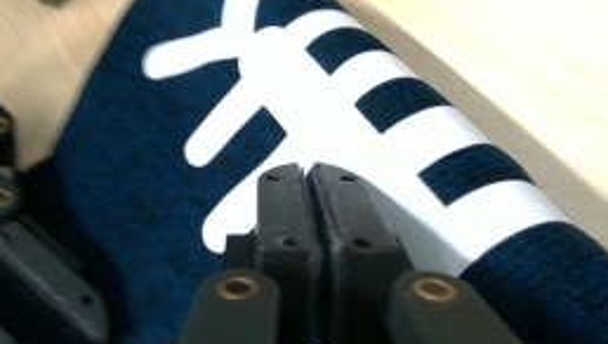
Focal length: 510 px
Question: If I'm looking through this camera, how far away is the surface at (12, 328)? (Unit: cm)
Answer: 13.2 cm.

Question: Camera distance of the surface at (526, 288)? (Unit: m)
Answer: 0.083 m.

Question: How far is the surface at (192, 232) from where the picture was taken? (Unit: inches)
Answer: 5.2 in.

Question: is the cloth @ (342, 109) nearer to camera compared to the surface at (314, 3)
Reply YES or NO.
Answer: YES.

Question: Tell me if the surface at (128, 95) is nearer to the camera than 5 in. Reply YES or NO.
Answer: NO.

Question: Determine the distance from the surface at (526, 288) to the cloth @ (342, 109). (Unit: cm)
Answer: 5.0 cm.

